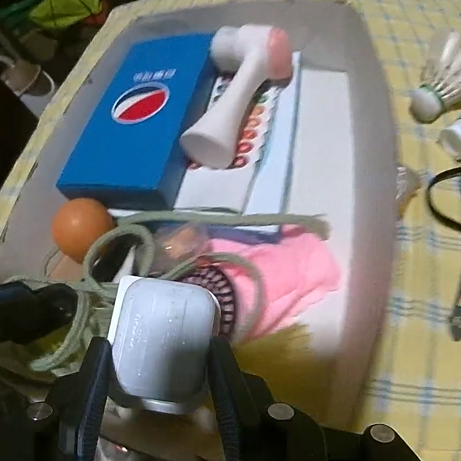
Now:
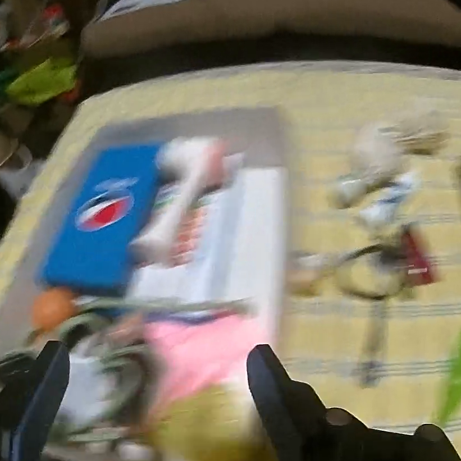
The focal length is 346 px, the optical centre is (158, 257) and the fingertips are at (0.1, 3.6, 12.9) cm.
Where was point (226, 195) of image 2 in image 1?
[287, 95]
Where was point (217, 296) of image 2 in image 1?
[287, 209]
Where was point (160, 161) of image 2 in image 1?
[208, 49]
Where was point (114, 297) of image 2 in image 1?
[159, 209]
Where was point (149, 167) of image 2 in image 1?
[194, 56]
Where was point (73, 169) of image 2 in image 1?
[99, 65]
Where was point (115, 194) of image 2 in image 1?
[153, 85]
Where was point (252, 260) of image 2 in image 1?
[322, 171]
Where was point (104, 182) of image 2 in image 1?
[138, 75]
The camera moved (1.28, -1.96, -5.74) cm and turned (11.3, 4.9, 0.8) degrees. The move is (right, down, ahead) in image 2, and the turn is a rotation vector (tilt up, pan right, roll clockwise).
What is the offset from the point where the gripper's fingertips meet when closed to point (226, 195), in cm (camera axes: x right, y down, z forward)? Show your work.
In image 1: (287, 95)
Lens distortion: too large to triangulate
Depth ≈ 30.1 cm
Right of the camera ≈ 6.1 cm
Down from the camera ≈ -5.5 cm
Offset = (right, down, depth) − fingertips = (6.1, -5.5, 30.1) − (0.1, 3.6, 12.9) = (6.0, -9.1, 17.2) cm
Between the fingers? no
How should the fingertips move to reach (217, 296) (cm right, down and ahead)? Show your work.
In image 1: (287, 209)
Lens distortion: too large to triangulate
Depth ≈ 24.6 cm
Right of the camera = (x − centre x) × depth / focal length = (217 − 158) × 24.6 / 346 = 4.2 cm
Down from the camera = (y − centre y) × depth / focal length = (296 − 257) × 24.6 / 346 = 2.8 cm
Offset = (right, down, depth) − fingertips = (4.2, 2.8, 24.6) − (0.1, 3.6, 12.9) = (4.1, -0.8, 11.7) cm
Between the fingers? no
